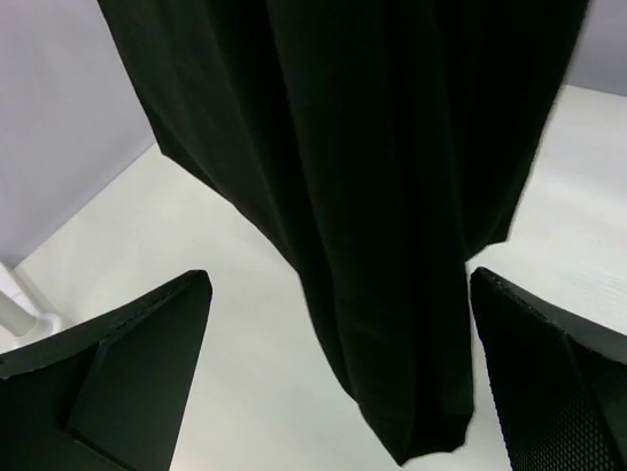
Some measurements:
Prompt: Is it the case that pixel [619, 376] lies farther from the camera than pixel [159, 350]? Yes or no?
Response: no

Prompt: Is pixel [55, 132] located more distant from the camera compared to pixel [492, 251]? Yes or no?
Response: yes

Prompt: depth from camera for pixel [621, 439]
Answer in a sentence.
Response: The depth is 6.7 cm.

Prompt: For this image, determine the depth of pixel [505, 434]. Tell me briefly.
Response: 11.8 cm or so.

Prompt: Please report the distance between the lens and pixel [564, 106]. Tell me briefly.
Response: Roughly 49.7 cm.

